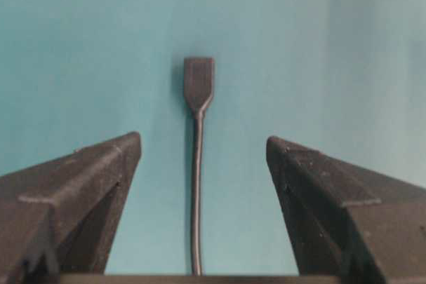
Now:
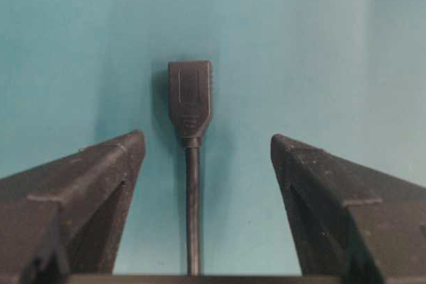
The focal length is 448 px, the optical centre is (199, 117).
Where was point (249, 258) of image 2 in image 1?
[236, 203]
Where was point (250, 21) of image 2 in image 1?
[242, 34]
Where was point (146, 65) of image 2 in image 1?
[167, 60]
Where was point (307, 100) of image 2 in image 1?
[281, 91]
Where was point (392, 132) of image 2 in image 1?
[342, 117]
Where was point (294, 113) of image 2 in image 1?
[272, 99]
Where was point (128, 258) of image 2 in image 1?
[147, 199]
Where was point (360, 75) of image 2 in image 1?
[319, 75]
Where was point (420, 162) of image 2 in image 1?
[362, 139]
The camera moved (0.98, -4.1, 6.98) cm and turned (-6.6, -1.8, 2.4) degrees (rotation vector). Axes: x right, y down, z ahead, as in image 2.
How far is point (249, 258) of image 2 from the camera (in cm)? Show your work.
Same point in image 1: (236, 203)
Lens distortion: small
Corrected for the turn = (236, 203) rotated by (6.6, 1.8, -2.4) degrees = (252, 149)
Disparity in y = 149 - 258 = -109 px
Pixels from centre = 149 - 117 = 32 px
Depth = (focal length * move down - pixels from centre * move ahead) / disparity = (448 * (-4.1) - 32 * 6.98) / (-109) = (-1836.8 - 223.36) / (-109) = -2060.16 / (-109) = 18.9 cm
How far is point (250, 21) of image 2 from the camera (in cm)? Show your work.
Same point in image 1: (242, 34)
Lens distortion: small
Corrected for the turn = (242, 34) rotated by (6.6, 1.8, -2.4) degrees = (253, -23)
Disparity in y = -23 - 21 = -44 px
Pixels from centre = -23 - 117 = -140 px
Depth = (focal length * move down - pixels from centre * move ahead) / disparity = (448 * (-4.1) - (-140) * 6.98) / (-44) = (-1836.8 - (-977.2)) / (-44) = -859.6 / (-44) = 19.5 cm
